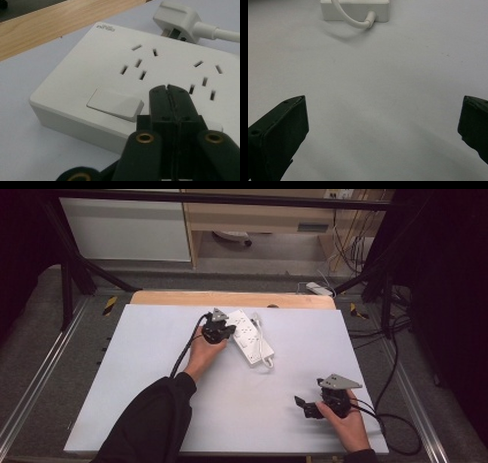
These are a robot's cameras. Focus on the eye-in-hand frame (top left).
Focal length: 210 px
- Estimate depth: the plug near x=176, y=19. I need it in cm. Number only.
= 16.2
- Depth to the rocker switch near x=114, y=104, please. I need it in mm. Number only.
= 115
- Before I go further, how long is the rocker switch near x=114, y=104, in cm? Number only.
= 2.9
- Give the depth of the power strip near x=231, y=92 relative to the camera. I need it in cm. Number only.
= 12.7
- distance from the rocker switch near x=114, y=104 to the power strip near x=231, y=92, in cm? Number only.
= 6.9
